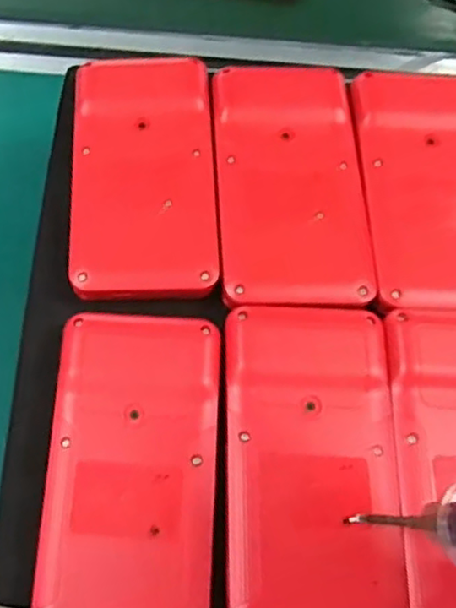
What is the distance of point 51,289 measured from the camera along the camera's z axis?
0.28 meters

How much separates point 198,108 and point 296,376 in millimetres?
132

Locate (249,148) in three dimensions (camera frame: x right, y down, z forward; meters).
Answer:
(0.008, -0.068, 0.298)

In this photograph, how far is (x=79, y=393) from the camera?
9.67 inches

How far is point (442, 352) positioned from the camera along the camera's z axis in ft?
0.89

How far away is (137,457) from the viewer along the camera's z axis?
241mm

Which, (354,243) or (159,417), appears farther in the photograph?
(354,243)

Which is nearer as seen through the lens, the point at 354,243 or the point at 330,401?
the point at 330,401

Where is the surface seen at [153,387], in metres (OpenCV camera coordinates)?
(-0.029, 0.032, 0.249)

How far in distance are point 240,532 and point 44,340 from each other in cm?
10.9

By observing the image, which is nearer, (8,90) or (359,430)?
(359,430)

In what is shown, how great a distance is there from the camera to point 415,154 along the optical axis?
31.0 cm

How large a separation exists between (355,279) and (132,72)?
0.14m

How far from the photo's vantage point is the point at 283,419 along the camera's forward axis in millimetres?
251

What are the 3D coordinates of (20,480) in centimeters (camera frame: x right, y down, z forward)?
(-8.3, 7.1, 25.2)

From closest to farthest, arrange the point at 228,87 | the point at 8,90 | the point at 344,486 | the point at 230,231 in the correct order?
the point at 344,486, the point at 230,231, the point at 228,87, the point at 8,90

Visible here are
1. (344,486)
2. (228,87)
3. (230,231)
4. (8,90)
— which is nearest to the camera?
(344,486)

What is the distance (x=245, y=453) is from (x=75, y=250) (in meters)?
0.11

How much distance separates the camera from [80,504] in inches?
9.17

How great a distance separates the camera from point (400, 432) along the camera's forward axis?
0.851 ft

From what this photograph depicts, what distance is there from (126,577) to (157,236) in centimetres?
13.5

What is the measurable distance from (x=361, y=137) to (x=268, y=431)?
0.14 metres

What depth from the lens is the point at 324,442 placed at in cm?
25.1
